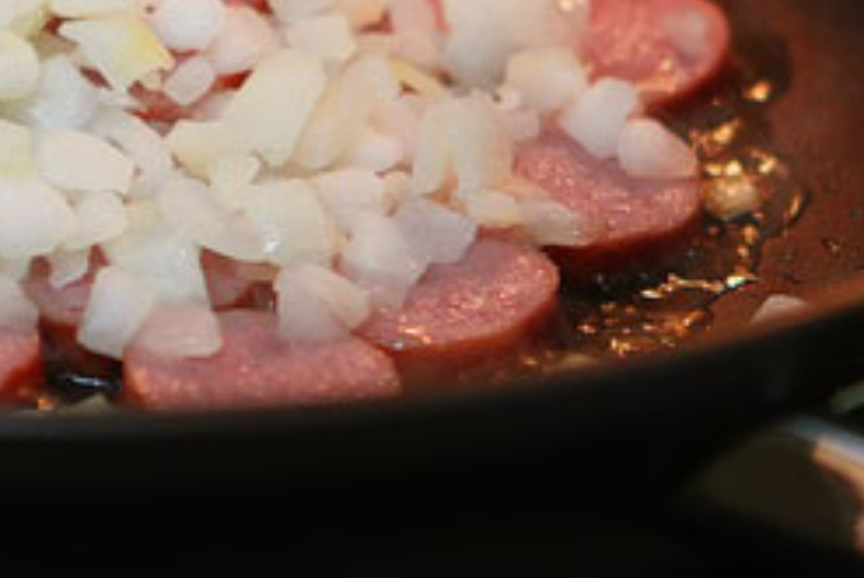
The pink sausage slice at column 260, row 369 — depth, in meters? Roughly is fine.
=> 0.31 meters, roughly.
